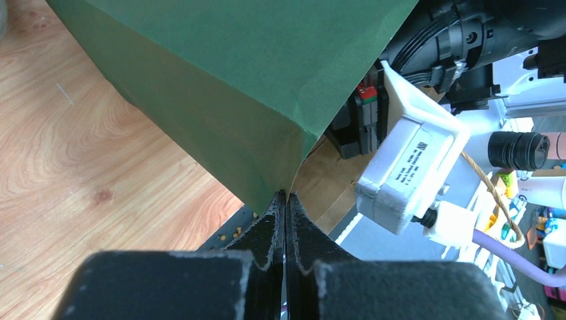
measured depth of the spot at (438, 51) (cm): 16.1
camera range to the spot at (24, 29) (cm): 25.7
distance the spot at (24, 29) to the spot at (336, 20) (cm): 29.5
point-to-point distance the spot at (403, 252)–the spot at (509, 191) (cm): 38.5
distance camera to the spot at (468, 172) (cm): 65.9
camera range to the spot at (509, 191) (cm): 71.4
